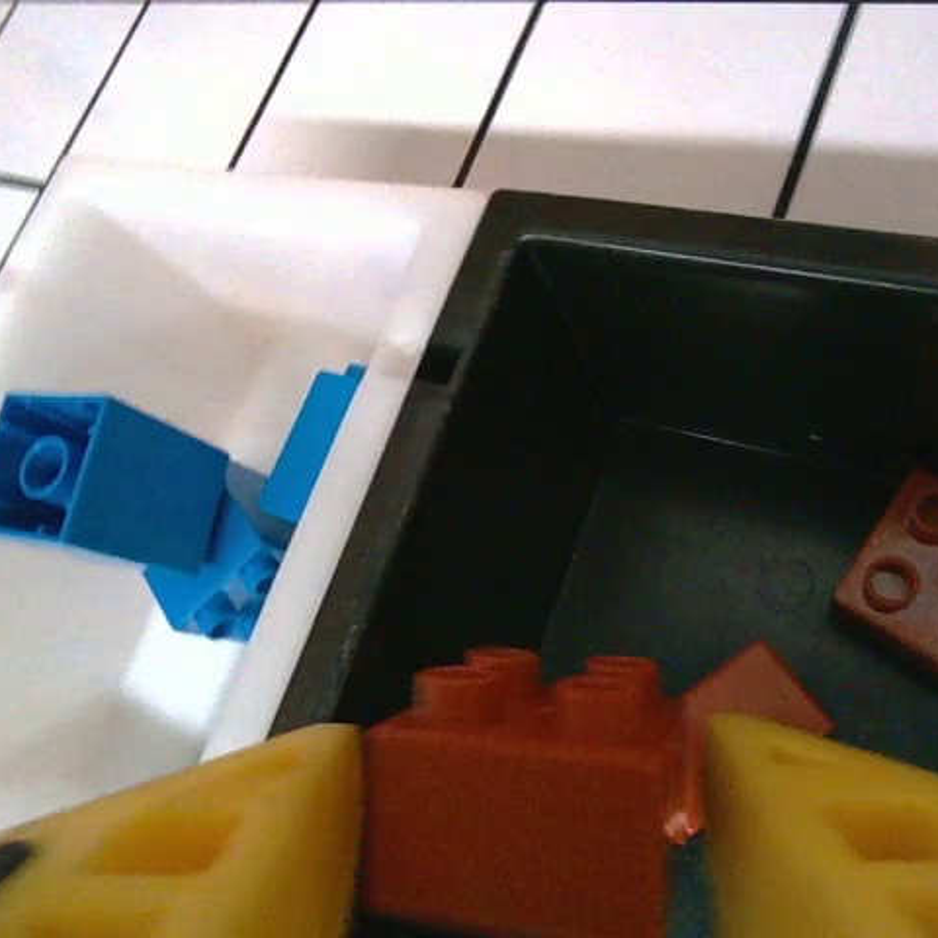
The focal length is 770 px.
Query: If you numbered the blue bricks near column 90, row 479 and the orange-brown brick near column 520, row 772 from left to right, which would get number 1: the orange-brown brick near column 520, row 772 or the blue bricks near column 90, row 479?
Result: the blue bricks
Query: Would the black tray near column 765, row 342 mostly fit inside a crop of the image's left half?
Result: no
Query: If x increases rightward in the image, is the image x of the orange-brown brick near column 520, row 772 minus the image x of the blue bricks near column 90, row 479 positive or negative?
Result: positive
Query: If the two objects were actually the same size, which would look bigger in the image, the orange-brown brick near column 520, row 772 or the blue bricks near column 90, row 479?
Result: the orange-brown brick
